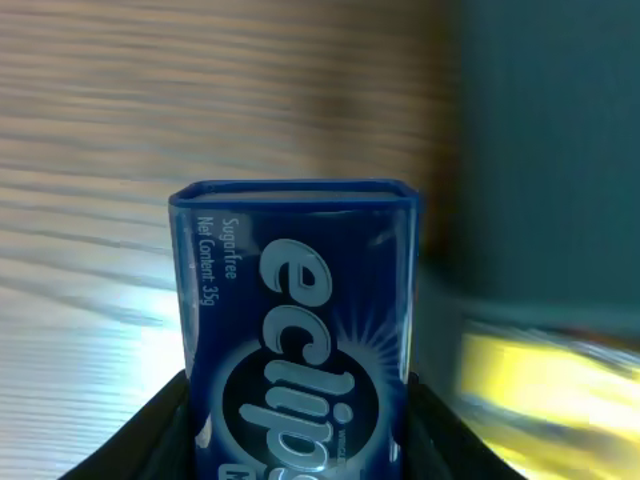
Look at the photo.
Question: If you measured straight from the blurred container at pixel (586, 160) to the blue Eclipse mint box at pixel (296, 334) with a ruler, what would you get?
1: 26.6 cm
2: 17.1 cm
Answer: 2

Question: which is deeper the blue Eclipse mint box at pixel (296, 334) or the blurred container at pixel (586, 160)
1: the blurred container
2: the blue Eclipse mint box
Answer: 1

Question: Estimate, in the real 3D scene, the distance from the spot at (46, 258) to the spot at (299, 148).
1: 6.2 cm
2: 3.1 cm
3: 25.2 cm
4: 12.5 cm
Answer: 4

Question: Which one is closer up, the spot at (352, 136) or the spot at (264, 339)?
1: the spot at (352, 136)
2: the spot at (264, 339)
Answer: 2

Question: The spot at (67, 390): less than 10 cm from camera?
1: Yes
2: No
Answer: 2

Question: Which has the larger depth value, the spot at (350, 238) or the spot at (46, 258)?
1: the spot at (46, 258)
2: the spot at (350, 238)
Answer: 1

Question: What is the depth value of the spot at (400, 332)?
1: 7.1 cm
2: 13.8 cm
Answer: 1

